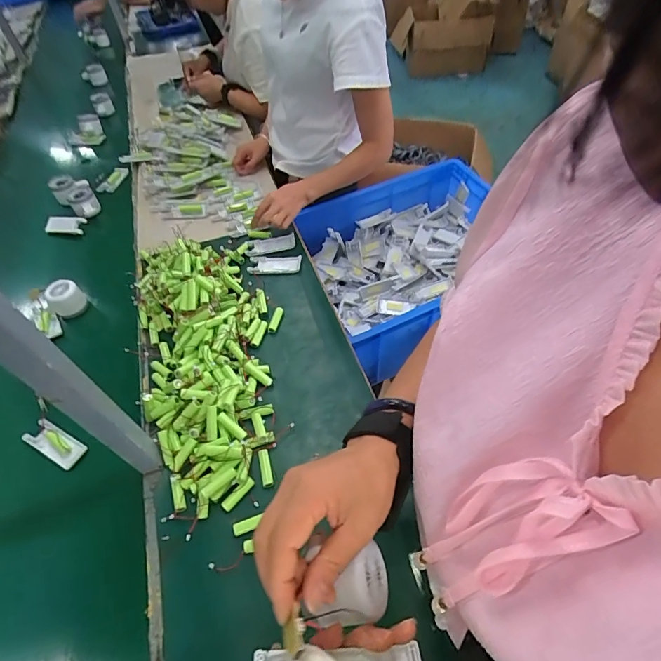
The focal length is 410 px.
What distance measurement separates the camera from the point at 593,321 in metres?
0.211

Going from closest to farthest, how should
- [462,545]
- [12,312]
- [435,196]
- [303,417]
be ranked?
1. [462,545]
2. [12,312]
3. [303,417]
4. [435,196]

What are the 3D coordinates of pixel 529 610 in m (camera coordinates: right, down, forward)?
(0.107, 0.151, 0.221)

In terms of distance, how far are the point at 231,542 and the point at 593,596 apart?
430mm

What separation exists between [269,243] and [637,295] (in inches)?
28.68

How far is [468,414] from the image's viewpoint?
0.863ft

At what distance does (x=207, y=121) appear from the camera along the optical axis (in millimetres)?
1095

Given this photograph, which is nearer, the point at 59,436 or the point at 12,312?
the point at 12,312

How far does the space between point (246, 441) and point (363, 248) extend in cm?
59.2

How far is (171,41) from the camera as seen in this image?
1620mm

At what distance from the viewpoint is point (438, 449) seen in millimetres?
280

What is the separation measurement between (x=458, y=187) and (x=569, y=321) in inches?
35.70

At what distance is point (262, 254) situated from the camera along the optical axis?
0.833 meters

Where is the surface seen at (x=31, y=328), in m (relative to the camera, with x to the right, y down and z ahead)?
(-0.260, -0.002, 0.356)

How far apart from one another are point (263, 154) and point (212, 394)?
670 millimetres

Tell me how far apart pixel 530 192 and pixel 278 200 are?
0.602 meters

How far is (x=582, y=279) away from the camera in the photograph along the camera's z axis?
0.223 meters

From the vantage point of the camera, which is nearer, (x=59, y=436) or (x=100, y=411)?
(x=100, y=411)

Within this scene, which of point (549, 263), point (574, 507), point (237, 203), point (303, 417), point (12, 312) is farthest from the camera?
point (237, 203)

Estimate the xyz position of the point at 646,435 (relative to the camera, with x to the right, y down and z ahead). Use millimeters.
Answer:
(147, 49, 190)

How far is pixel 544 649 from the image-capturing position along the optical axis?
0.663 ft

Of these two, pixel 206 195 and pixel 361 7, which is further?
pixel 206 195

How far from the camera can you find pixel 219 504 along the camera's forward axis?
1.768 ft
